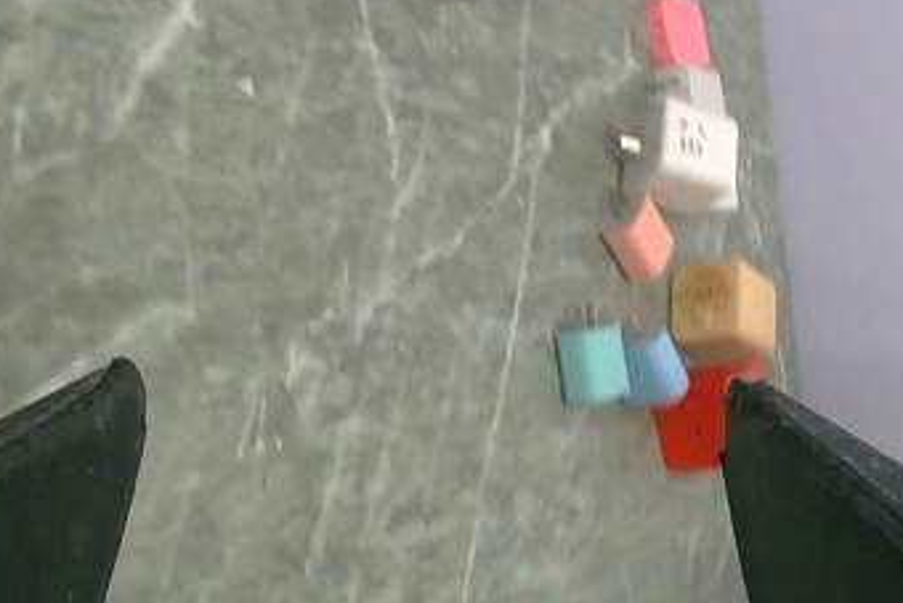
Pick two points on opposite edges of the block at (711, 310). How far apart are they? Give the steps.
Actual size ≈ 7.2 cm
Edges: (670, 310), (774, 310)
Size in pixels = 774 - 670 = 104 px
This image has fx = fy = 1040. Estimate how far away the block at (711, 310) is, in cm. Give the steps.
Depth = focal length * actual size / size in pixels = 1040 * 7.2 / 104 = 72.0 cm
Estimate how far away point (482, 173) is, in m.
0.59
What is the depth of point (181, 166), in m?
0.43
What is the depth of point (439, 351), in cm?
54.2
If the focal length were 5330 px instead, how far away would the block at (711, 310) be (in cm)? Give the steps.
Depth = focal length * actual size / size in pixels = 5330 * 7.2 / 104 = 369.0 cm
